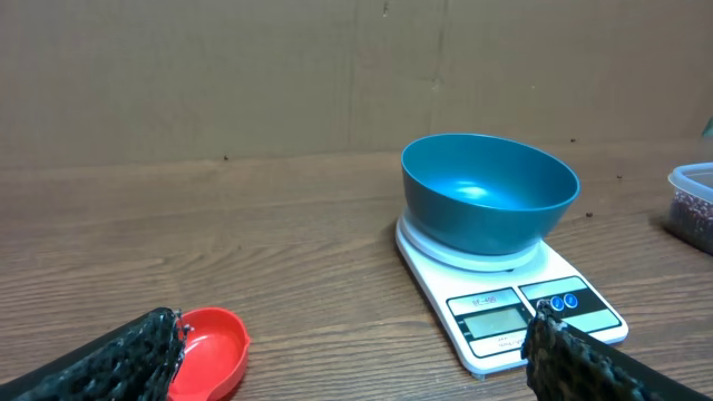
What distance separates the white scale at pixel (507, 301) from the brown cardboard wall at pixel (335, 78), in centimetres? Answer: 41.4 cm
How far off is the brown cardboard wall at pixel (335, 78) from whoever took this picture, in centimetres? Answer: 56.8 cm
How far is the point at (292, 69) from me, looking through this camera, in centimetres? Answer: 54.7 cm
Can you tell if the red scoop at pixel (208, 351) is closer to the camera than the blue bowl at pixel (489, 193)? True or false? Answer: true
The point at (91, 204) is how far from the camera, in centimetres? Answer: 44.6 cm
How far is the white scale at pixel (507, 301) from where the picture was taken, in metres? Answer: 0.310 m
